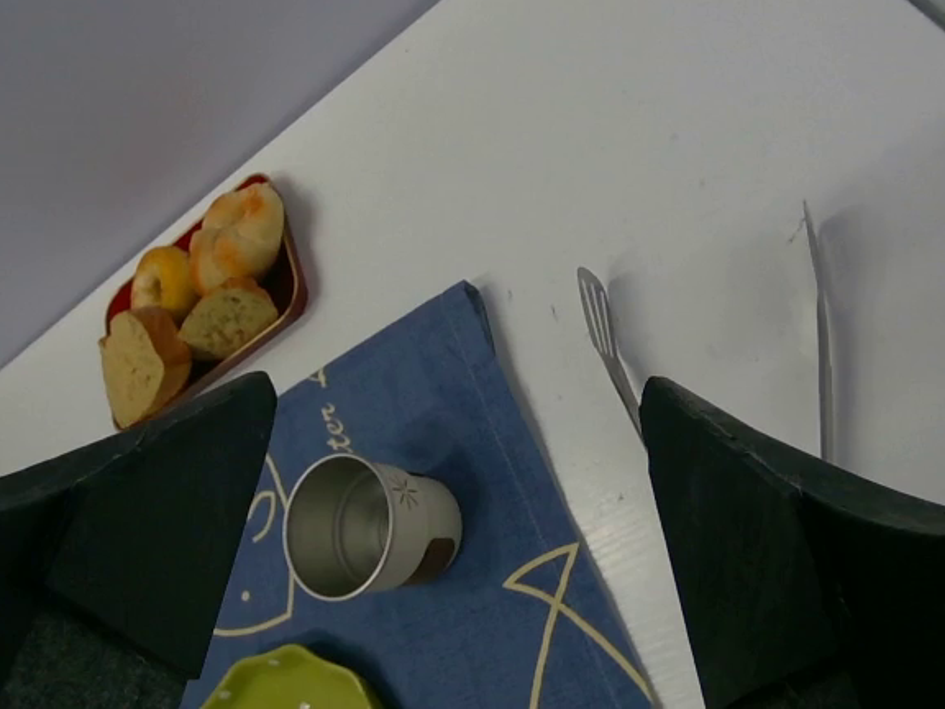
[request] Imagine wiping the image blank with a sideways stroke beginning at the left border. Does the plate at <287, 676> vanish ahead of the centre point?
[reply] yes
[request] Would pulling the plate at <287, 676> to the left bring it closer to the centre of the photo?
[reply] no
